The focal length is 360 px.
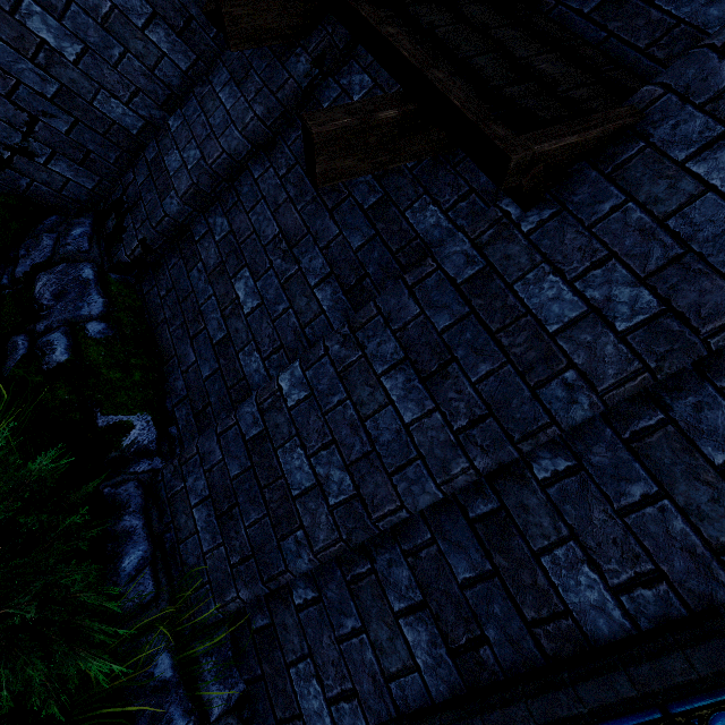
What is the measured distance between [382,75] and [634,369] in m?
2.46

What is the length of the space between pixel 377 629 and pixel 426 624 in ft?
0.87

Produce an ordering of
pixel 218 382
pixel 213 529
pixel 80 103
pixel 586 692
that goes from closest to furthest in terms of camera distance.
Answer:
1. pixel 586 692
2. pixel 213 529
3. pixel 218 382
4. pixel 80 103

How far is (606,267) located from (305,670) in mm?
2463

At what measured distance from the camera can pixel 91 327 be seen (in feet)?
9.50

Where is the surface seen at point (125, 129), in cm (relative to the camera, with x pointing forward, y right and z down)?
(338, -221, -217)

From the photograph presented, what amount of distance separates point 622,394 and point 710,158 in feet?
3.11

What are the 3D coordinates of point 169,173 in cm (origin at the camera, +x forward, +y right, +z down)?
(313, -167, -163)

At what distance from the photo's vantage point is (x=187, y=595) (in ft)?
7.08

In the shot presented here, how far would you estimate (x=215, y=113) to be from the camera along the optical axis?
9.74ft

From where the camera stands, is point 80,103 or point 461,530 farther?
point 80,103

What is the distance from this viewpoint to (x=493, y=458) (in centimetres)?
153

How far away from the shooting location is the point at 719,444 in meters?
1.36

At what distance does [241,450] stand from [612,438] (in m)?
1.90

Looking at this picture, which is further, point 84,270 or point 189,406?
point 84,270

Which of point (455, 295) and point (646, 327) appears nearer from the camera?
point (646, 327)

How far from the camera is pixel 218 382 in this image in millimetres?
2676

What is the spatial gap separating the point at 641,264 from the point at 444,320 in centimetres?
78

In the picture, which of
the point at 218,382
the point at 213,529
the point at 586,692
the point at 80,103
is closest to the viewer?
the point at 586,692

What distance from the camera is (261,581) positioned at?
1.94 meters

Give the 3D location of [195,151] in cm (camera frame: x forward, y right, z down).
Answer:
(301, -139, -175)

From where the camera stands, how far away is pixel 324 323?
2.32 m

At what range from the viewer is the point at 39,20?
2.63 m
